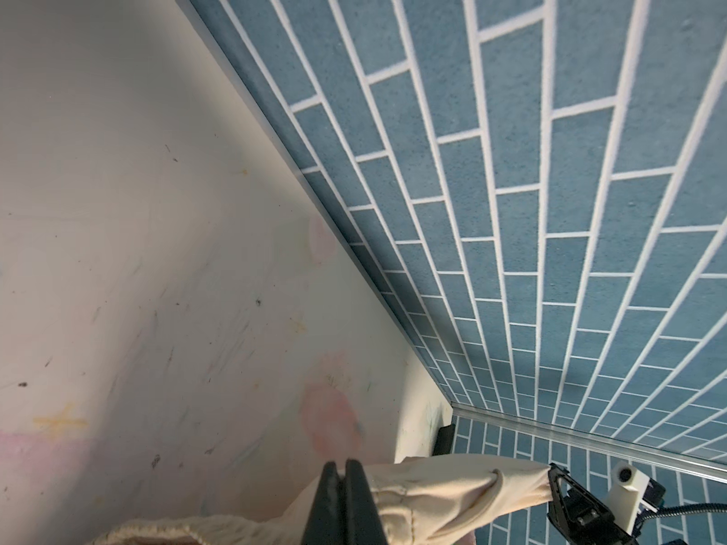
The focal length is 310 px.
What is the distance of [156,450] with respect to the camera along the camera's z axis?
195 millimetres

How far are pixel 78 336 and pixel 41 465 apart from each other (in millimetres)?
65

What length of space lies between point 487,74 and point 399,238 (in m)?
0.18

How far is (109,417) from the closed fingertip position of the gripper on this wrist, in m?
0.17

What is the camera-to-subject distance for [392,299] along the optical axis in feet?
1.67

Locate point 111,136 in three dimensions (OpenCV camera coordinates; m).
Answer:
(-0.152, -0.076, 0.179)

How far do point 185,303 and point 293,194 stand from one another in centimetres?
15.7

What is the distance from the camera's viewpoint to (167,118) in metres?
0.21

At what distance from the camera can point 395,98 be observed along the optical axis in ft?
0.77

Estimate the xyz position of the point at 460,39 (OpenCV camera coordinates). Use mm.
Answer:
(56, -127, 194)

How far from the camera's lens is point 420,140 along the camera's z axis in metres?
0.26

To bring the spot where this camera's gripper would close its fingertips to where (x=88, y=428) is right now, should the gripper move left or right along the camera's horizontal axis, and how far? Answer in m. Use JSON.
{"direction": "left", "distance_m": 0.154}

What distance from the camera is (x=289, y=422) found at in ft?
1.04

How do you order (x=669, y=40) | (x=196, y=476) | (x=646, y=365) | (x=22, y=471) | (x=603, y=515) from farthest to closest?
(x=646, y=365)
(x=603, y=515)
(x=196, y=476)
(x=669, y=40)
(x=22, y=471)

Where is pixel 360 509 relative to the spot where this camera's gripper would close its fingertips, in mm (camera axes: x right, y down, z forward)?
(7, -6, -22)

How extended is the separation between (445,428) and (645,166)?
0.72m

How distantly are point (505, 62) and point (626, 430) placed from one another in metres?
0.84

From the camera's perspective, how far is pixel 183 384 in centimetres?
21.4

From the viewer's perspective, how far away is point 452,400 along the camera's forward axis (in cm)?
95.4

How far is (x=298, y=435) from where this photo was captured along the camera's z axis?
329 mm

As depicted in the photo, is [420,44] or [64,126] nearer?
[64,126]

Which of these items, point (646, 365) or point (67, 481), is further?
point (646, 365)

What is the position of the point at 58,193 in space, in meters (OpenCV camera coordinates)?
(-0.165, -0.040, 0.156)

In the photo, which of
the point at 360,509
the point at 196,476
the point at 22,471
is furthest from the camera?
the point at 196,476

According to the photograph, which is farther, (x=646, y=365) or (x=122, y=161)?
(x=646, y=365)

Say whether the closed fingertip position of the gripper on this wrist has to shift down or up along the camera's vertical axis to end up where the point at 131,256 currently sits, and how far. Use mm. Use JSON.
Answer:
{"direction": "up", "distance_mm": 67}

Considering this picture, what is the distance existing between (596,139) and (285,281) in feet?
0.88
